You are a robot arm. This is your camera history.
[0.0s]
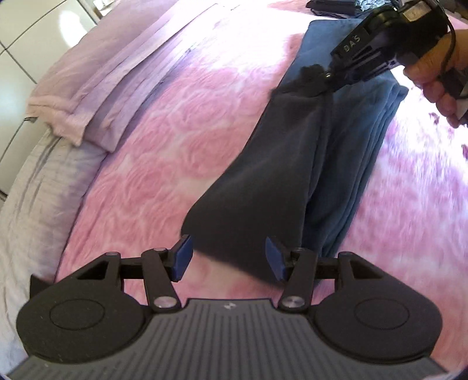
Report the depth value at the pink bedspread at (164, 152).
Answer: 0.391 m.
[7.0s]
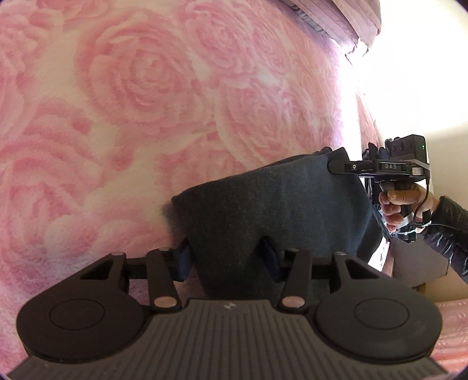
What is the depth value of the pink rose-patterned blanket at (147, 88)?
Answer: 0.142 m.
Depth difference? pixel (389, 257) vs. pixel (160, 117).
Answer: 0.678 m.
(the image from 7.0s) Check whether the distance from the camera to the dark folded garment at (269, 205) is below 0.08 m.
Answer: No.
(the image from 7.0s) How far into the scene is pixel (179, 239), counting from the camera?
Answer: 0.150 m.
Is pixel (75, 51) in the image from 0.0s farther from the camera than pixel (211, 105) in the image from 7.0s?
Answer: Yes.
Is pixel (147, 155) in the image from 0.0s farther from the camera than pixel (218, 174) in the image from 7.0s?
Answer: Yes.
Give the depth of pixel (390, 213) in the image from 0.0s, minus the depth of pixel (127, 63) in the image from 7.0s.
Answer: 0.081 m.
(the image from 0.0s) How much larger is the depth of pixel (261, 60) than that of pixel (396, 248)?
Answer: 0.257 m.
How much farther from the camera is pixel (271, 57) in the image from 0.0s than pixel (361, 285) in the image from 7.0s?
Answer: 0.374 m.
